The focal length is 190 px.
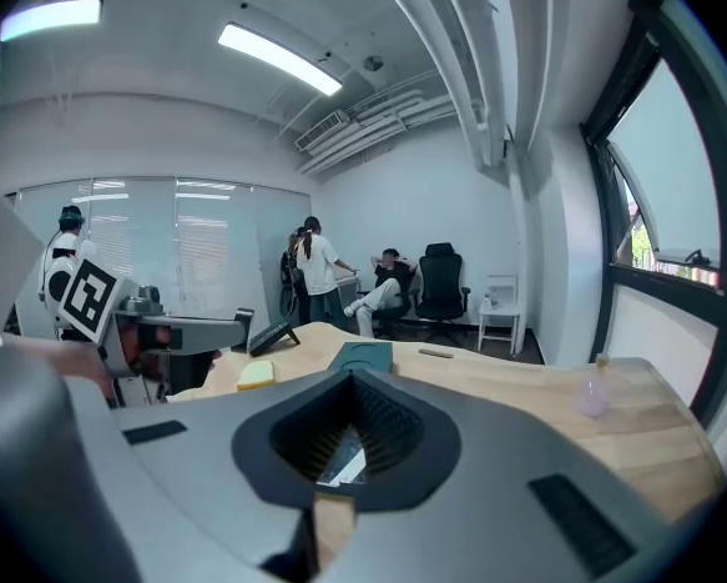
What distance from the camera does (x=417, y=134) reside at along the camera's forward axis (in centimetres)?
213.9

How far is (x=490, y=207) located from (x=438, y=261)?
3.042ft

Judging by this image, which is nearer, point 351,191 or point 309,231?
point 309,231

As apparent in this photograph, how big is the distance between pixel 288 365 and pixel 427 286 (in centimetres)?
210.3

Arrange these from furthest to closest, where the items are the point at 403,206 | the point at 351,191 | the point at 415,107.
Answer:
the point at 351,191
the point at 403,206
the point at 415,107

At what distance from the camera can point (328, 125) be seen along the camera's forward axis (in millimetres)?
1961

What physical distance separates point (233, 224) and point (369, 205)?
208.7cm

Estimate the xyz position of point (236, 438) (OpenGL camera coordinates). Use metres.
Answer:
(-0.045, -0.055, -0.051)

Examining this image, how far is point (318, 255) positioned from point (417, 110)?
210.4cm

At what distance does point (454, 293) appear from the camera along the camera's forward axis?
222.8 centimetres

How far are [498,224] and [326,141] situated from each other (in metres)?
2.62

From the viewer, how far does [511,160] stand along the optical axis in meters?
1.27

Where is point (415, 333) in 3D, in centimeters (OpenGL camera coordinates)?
(70.2, -57.2, -247.4)

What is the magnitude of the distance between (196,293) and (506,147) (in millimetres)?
3909

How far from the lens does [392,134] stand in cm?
208.2

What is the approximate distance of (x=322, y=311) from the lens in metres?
2.33

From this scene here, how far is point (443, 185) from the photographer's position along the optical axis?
2.15m

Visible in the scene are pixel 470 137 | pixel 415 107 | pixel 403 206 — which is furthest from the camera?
pixel 403 206

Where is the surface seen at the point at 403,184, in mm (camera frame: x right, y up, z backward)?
(588, 1533, -2438)

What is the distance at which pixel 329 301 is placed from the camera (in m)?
2.26

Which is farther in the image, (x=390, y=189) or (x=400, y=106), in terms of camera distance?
(x=390, y=189)

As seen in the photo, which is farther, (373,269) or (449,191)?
(373,269)

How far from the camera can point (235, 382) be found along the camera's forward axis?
1.622 ft
